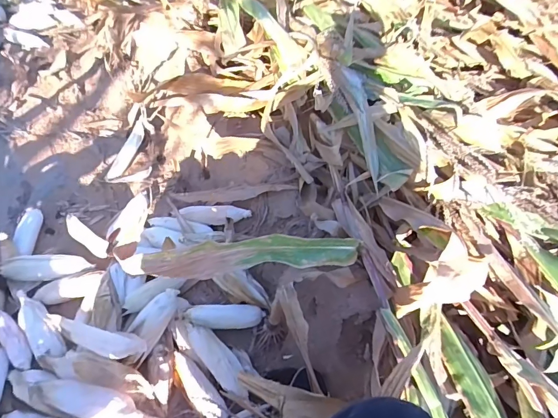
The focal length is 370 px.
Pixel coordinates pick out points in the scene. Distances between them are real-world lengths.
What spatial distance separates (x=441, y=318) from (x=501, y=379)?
7.58 inches

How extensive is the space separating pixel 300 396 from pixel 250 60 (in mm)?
1191

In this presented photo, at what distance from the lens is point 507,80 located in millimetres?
1515

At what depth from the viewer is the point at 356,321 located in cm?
89.8

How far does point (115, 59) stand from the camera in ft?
5.417

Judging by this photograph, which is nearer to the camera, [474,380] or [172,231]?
[474,380]

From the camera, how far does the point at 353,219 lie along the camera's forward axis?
97.8cm

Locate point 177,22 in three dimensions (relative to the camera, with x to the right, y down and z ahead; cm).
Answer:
(-45.9, -84.7, 169.4)

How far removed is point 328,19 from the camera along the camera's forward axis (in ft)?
5.242

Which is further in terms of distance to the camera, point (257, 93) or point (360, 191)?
point (257, 93)

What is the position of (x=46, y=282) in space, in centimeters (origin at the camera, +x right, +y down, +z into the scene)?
(-62.1, 19.8, 100.2)

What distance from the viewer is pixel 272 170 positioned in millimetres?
1179

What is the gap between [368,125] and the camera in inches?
42.15

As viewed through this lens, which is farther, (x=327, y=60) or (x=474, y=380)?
(x=327, y=60)

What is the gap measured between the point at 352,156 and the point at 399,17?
0.687 metres

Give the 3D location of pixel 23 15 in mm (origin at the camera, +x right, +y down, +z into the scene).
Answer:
(-1242, -942, 1816)

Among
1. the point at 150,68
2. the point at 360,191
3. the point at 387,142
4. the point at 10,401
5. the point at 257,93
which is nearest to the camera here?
the point at 10,401

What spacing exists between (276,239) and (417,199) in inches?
18.72

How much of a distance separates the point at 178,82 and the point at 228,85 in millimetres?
192

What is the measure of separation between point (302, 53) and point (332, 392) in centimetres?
99.3

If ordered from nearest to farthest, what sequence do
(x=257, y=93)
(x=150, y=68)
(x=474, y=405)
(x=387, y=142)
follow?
1. (x=474, y=405)
2. (x=387, y=142)
3. (x=257, y=93)
4. (x=150, y=68)

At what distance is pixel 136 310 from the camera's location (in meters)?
0.907

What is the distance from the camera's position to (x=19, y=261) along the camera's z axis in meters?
0.965
